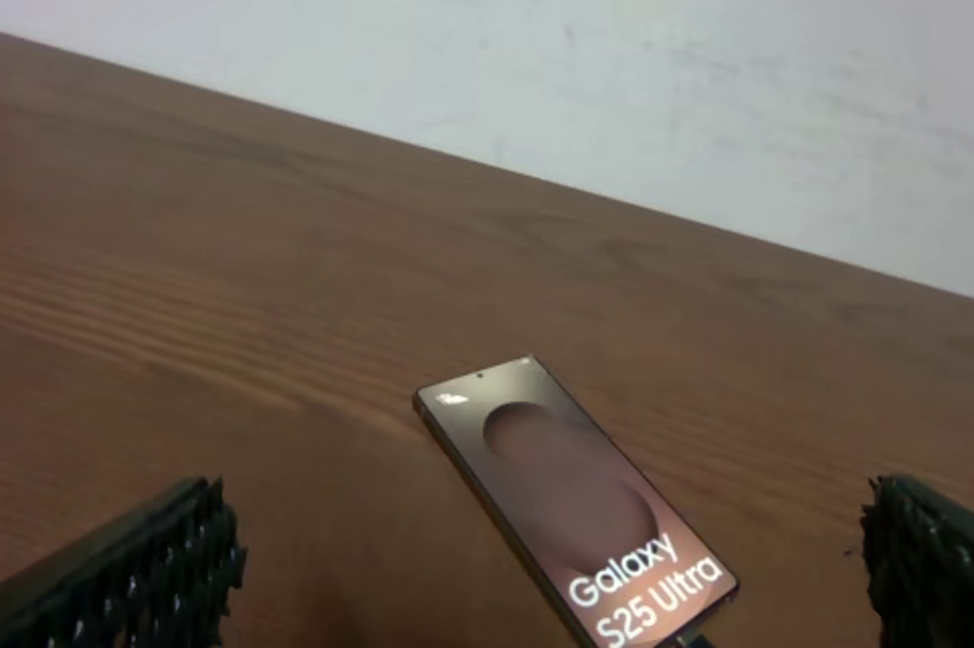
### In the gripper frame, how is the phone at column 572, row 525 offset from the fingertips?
You'd move 1.2 centimetres to the right, 14.8 centimetres down and 14.0 centimetres forward.

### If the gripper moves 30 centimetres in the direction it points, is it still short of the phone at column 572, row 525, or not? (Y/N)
N

